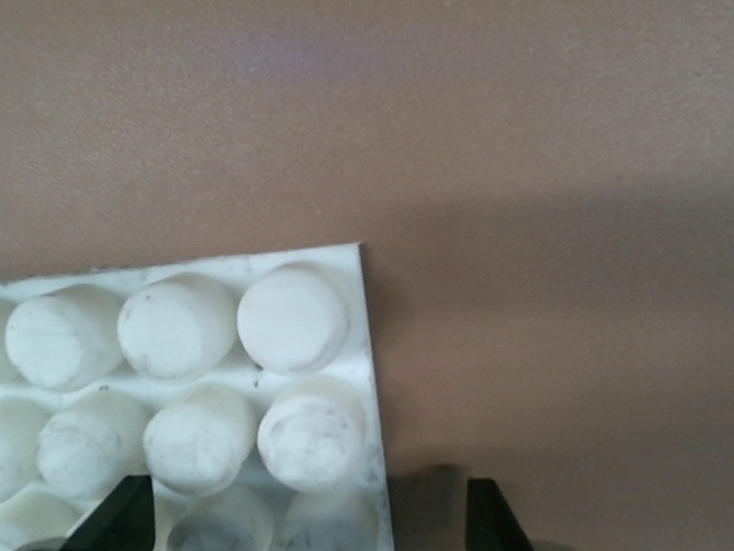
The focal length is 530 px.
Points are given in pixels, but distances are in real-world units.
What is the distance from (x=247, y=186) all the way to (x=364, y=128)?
0.035m

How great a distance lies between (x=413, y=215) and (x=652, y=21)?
0.234 ft

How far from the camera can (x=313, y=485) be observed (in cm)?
13.6

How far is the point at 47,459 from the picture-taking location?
138mm

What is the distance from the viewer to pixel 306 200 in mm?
143

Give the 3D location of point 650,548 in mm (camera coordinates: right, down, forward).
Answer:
(83, 80, 153)

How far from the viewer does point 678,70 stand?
5.11 inches

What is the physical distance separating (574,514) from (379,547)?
0.191 feet

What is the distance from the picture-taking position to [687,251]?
137 millimetres

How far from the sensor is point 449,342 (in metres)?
0.147

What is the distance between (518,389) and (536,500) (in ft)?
0.116

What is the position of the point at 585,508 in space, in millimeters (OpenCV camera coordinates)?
(63, 68, 153)

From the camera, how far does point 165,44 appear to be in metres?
0.138

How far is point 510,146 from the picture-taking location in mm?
136

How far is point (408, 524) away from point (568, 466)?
5.0cm

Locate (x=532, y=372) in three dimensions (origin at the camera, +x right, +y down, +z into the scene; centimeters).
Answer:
(4.5, 2.7, 14.6)

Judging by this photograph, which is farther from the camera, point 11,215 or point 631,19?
point 11,215

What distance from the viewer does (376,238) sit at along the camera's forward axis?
143 mm

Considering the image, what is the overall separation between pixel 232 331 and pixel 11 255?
0.239 feet
